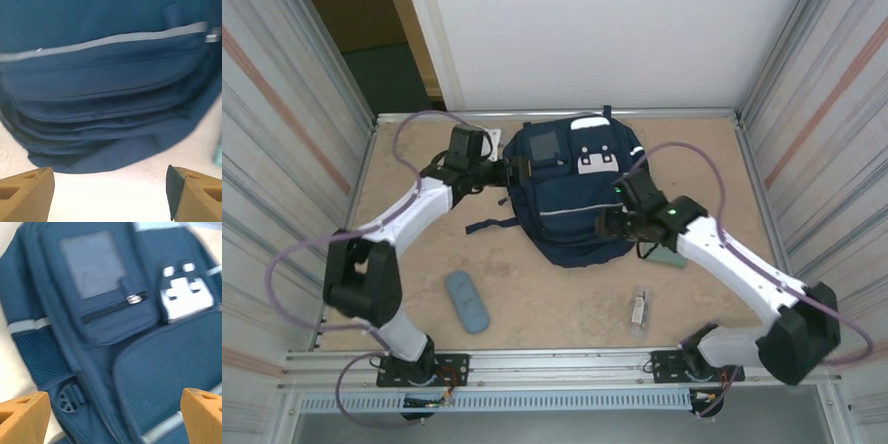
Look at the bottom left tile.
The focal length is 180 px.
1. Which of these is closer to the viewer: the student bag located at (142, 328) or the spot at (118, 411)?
The spot at (118, 411).
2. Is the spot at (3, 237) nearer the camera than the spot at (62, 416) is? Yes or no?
No.
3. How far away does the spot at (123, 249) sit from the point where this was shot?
0.266 metres.
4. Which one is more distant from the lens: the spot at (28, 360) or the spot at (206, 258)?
The spot at (206, 258).
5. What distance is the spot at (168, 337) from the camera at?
0.245 metres.
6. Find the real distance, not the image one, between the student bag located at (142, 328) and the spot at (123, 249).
0.123 metres.
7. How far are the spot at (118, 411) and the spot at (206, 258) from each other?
0.322 metres.
